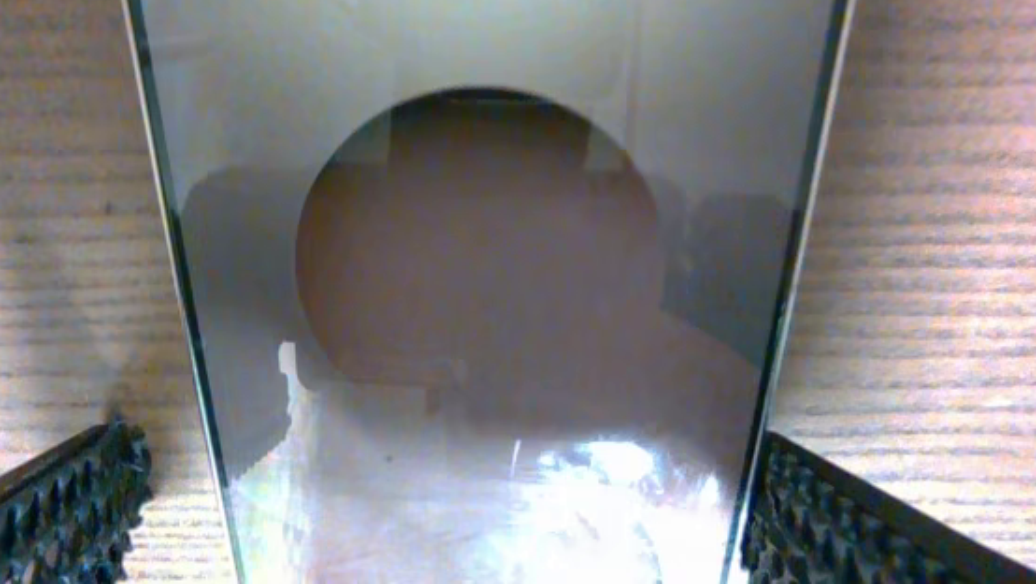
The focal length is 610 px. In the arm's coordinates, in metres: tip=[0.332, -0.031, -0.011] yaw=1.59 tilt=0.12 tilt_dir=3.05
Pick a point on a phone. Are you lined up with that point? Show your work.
Phone: pixel (490, 103)
Where the gripper would land: (445, 459)
Gap right in the picture ~ 0.005 m
Gap up in the picture ~ 0.055 m
Picture right, in the arm's axes = (cos(yaw), sin(yaw)) = (cos(1.59), sin(1.59)) = (-0.019, 1.000)
Picture up, in the arm's axes = (-sin(yaw), cos(yaw)) = (-1.000, -0.019)
Move = gap right * picture right + gap up * picture up = 0.005 * (-0.019, 1.000) + 0.055 * (-1.000, -0.019) = (-0.055, 0.004) m
Goal = tip + move = (0.332, -0.031) + (-0.055, 0.004) = (0.277, -0.027) m
Distance to move = sqrt((-0.055)**2 + 0.004**2) = 0.055 m
Lined up (within 0.02 m)? 0.055 >= 0.02, so no
